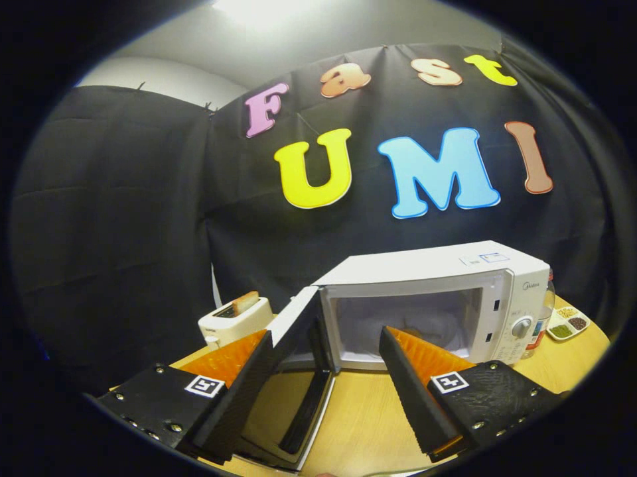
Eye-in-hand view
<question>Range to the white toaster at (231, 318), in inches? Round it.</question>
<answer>Around 17 in</answer>
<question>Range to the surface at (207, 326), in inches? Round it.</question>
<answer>Around 16 in</answer>
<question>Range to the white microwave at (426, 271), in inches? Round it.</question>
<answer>Around 12 in</answer>
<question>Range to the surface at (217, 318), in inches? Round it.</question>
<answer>Around 17 in</answer>
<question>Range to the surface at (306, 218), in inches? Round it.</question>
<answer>Around 30 in</answer>
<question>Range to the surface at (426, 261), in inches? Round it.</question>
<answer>Around 15 in</answer>
